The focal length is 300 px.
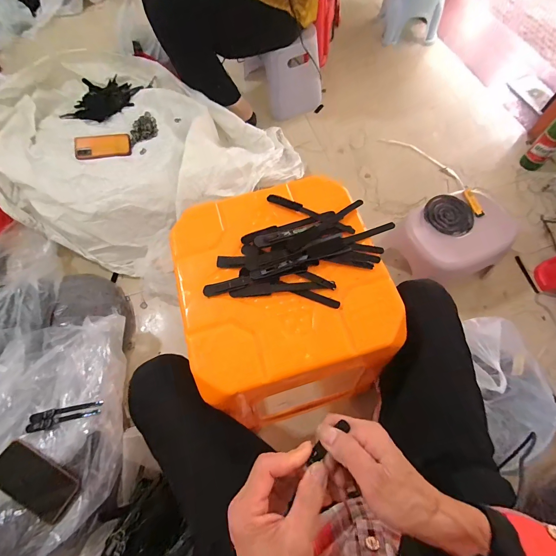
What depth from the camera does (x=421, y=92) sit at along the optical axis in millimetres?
1386

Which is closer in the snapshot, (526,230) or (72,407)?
(72,407)

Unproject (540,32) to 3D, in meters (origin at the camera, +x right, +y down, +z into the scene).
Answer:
(1.321, -1.235, 1.514)

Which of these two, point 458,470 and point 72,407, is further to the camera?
point 72,407

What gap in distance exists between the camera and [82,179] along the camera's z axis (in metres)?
0.886

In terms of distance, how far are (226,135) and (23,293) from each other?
794 millimetres

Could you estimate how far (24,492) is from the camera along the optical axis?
0.570 m

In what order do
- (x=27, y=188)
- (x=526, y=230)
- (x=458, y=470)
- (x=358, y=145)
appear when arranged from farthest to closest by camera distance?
(x=358, y=145)
(x=526, y=230)
(x=27, y=188)
(x=458, y=470)

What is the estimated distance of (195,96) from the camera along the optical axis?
1.093 metres

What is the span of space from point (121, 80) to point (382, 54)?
1.202m

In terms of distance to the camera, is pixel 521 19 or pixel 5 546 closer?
pixel 5 546

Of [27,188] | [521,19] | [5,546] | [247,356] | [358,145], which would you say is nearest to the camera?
[247,356]

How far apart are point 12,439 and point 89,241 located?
0.540 meters

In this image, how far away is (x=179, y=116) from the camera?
3.424 feet

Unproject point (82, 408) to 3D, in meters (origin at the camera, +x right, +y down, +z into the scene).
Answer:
(-0.422, 0.283, 0.651)

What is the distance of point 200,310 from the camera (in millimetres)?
397

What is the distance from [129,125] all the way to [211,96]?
313 millimetres

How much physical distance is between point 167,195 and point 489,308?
3.506ft

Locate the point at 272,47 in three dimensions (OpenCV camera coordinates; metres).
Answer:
(-0.018, -0.789, 1.030)

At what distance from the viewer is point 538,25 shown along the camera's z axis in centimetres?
153.8

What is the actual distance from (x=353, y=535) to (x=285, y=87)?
126.9cm

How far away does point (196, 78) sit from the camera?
107.3 centimetres

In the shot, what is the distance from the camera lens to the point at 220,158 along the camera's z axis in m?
0.906
